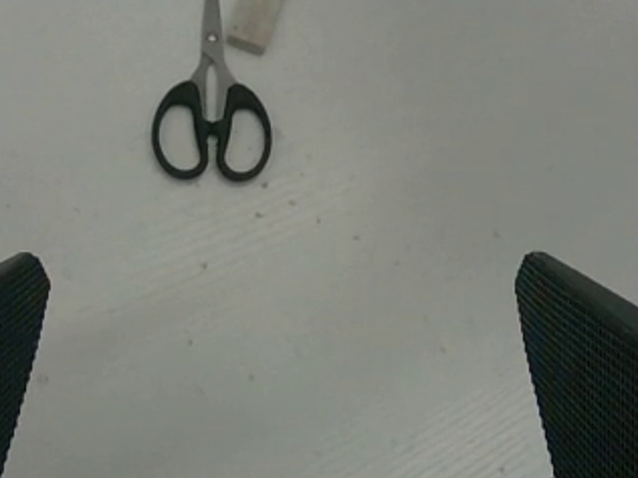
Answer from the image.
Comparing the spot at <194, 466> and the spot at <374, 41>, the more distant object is the spot at <374, 41>.
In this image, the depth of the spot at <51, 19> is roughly 387 mm.
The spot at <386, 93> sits 415 mm from the camera.
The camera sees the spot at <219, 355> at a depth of 364 mm.
